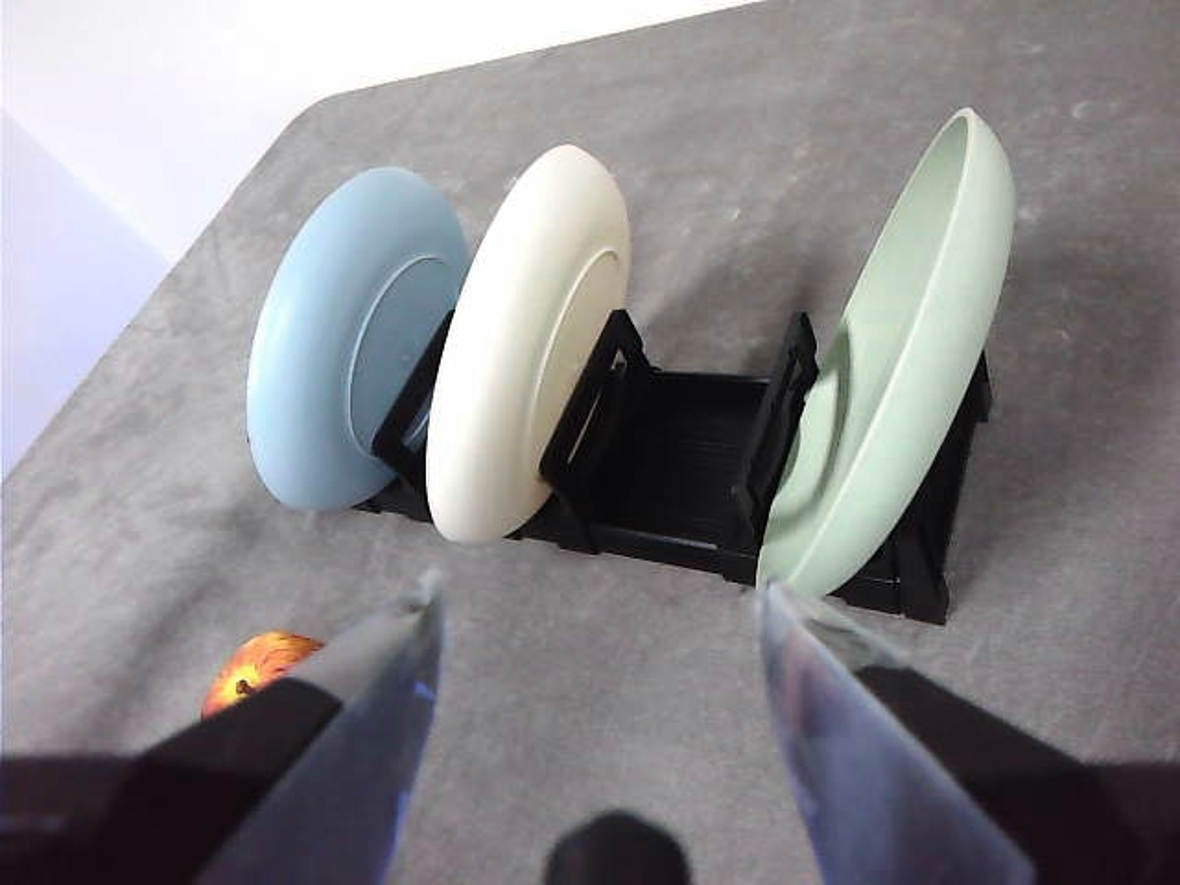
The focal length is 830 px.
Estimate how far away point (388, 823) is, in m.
0.106
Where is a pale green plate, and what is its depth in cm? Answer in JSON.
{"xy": [898, 364], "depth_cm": 23.6}
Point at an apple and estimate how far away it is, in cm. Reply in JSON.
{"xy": [264, 659], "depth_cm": 45.1}
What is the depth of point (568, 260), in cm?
34.5
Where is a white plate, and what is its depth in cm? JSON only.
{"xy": [546, 277], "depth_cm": 33.1}
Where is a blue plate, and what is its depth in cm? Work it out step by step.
Position in the image: (371, 275)
Endpoints: (288, 503), (406, 171)
Span in pixels = √((406 − 288)² + (503 − 171)²) = 352 px
Actual span ≈ 19.1 cm
Distance from the camera = focal length × actual span / span in pixels = 830 × 19.1 / 352 = 45.0 cm
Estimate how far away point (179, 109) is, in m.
1.046
